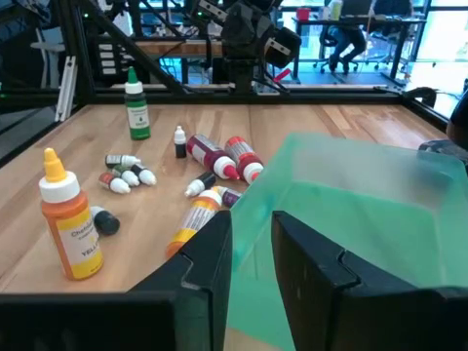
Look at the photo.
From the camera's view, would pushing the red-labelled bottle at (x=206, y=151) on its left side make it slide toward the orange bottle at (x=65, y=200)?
No

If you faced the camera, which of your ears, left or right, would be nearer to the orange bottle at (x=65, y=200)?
Right

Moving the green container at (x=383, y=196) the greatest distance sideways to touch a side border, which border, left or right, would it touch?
Left

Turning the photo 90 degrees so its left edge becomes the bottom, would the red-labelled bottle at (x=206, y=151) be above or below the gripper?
Below

